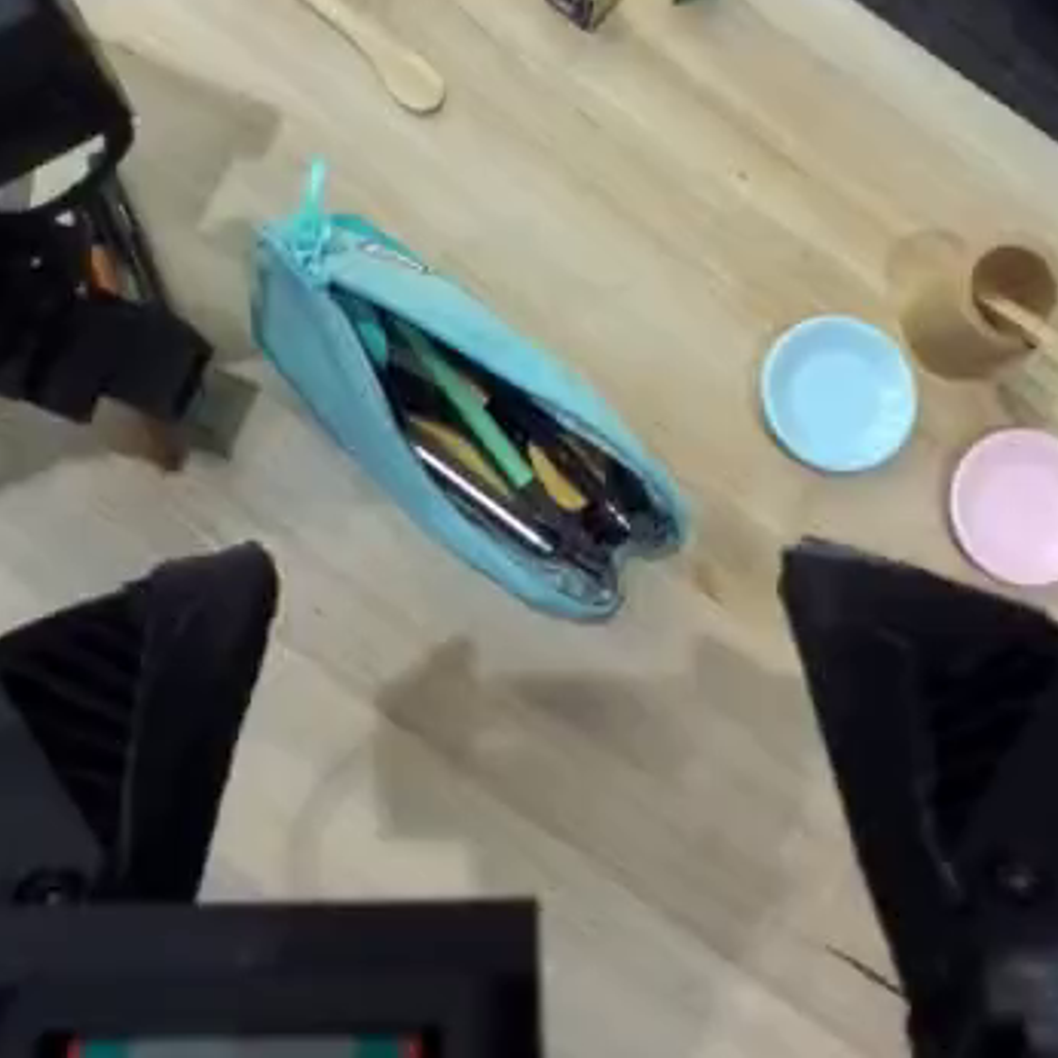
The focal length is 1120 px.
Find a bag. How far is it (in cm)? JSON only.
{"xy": [417, 374], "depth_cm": 51.7}
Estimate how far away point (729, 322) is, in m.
0.57
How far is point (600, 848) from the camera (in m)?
0.53
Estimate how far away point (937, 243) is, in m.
0.59
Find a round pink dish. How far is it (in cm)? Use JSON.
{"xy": [1028, 506], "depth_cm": 56.4}
